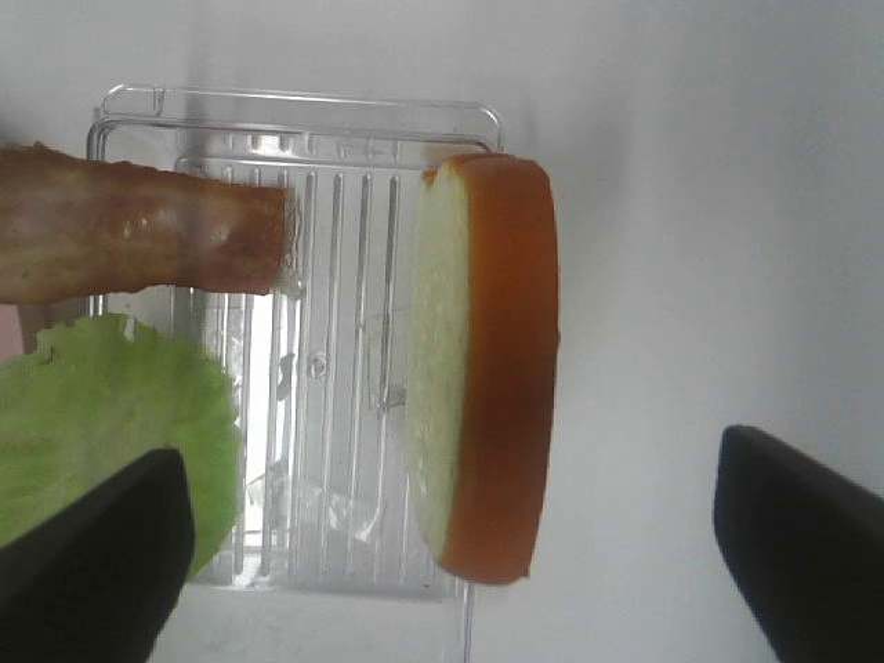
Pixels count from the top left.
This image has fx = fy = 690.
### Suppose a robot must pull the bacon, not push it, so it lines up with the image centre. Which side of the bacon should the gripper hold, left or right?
right

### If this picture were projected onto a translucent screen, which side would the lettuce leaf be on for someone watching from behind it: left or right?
right

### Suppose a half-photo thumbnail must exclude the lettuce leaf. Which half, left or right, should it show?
right

